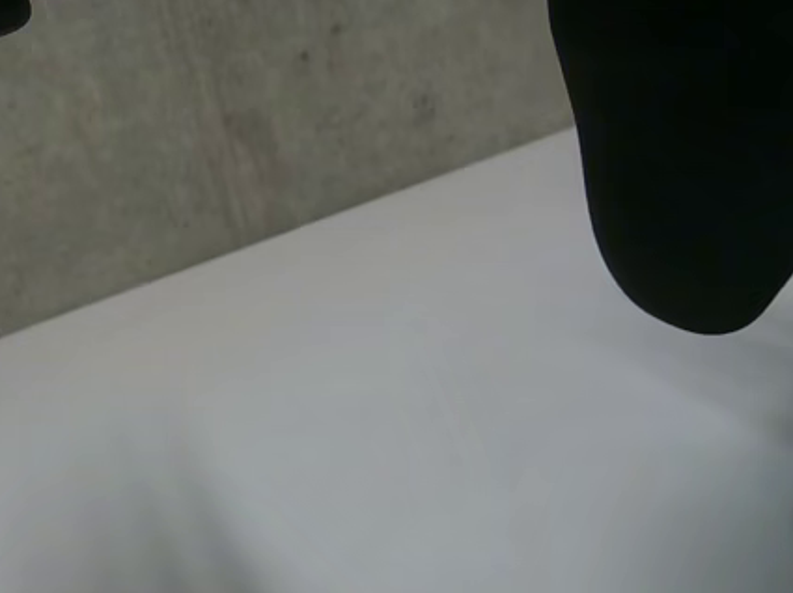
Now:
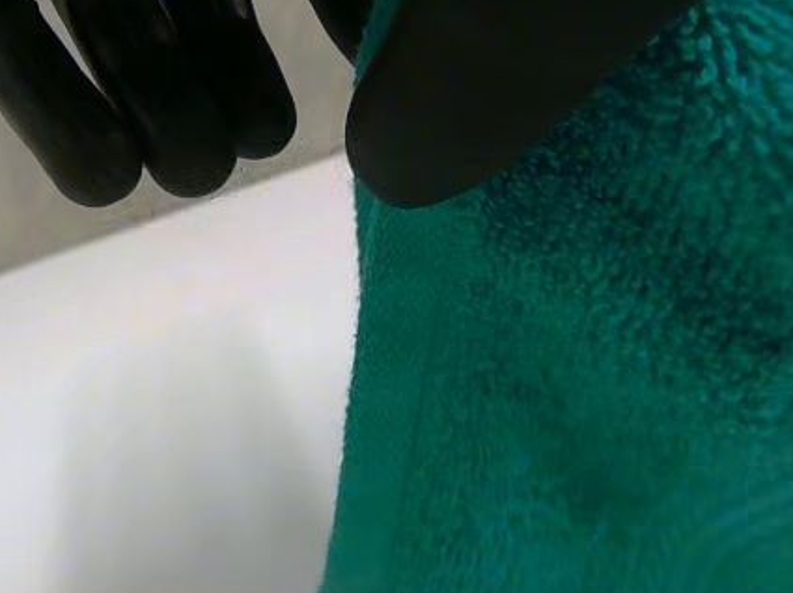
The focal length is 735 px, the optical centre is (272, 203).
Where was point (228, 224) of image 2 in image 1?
out of view
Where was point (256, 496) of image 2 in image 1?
out of view
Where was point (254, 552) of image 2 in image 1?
out of view
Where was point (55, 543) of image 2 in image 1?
out of view
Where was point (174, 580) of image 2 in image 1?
out of view
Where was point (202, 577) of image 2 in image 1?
out of view
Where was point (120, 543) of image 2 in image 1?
out of view
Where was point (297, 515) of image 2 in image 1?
out of view
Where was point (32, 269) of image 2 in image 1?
out of view
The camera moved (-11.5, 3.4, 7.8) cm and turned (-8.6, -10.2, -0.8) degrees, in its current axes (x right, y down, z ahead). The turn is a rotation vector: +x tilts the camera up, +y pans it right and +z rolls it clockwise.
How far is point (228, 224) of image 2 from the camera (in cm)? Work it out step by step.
In image 1: out of view, so can't triangulate
Depth ~ 52.4 cm
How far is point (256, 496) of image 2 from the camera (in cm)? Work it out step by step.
In image 1: out of view, so can't triangulate
Depth ~ 27.6 cm
